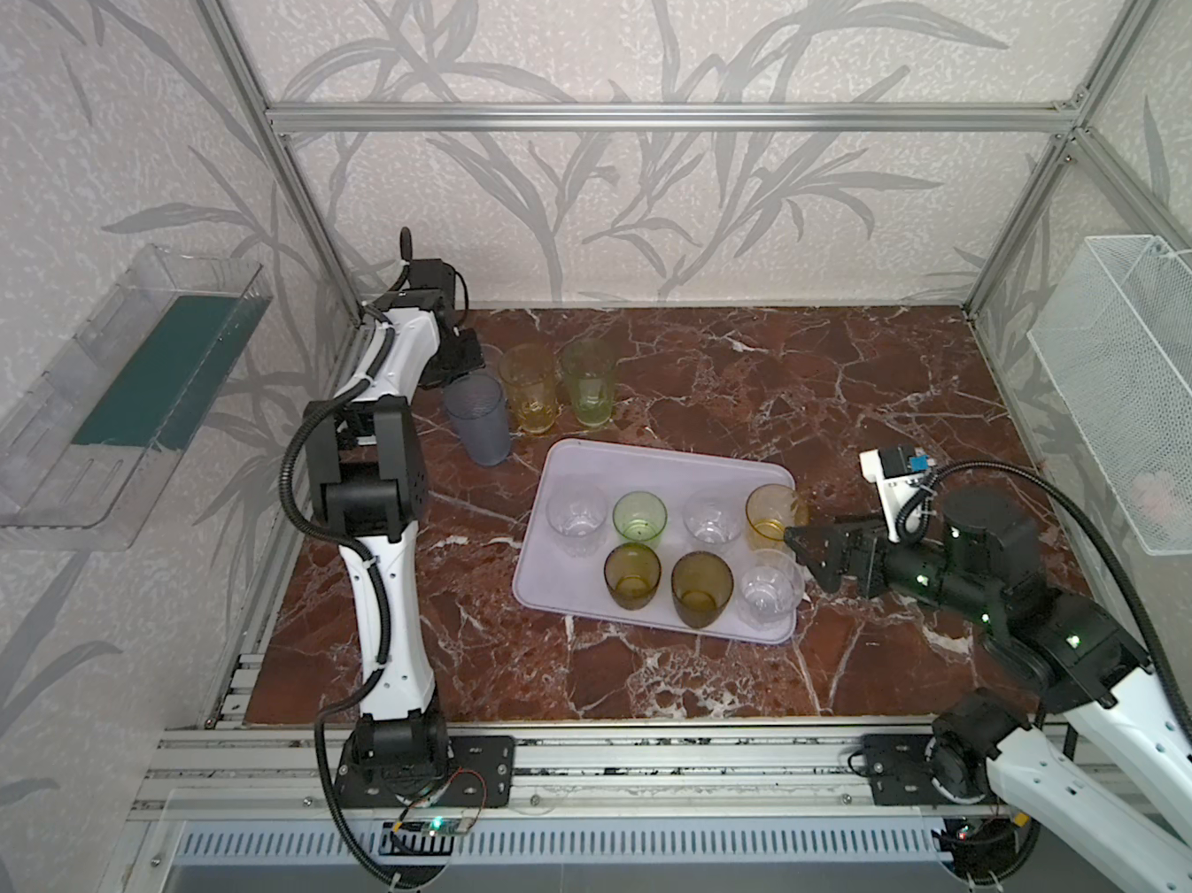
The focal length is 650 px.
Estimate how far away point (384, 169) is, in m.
1.054
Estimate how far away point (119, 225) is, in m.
0.721
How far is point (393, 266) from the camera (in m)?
1.216
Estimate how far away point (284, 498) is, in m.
0.532
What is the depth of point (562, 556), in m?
0.923
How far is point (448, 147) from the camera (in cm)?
102.5
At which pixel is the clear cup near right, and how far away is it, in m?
(712, 521), 0.955 m
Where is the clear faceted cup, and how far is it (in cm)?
(577, 508), 89.8 cm
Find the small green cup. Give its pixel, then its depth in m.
(638, 515), 0.930 m
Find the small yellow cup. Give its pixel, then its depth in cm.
(766, 518), 92.9 cm
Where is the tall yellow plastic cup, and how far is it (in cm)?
(535, 391), 99.8 cm
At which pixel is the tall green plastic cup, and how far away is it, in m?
(591, 381), 1.000 m
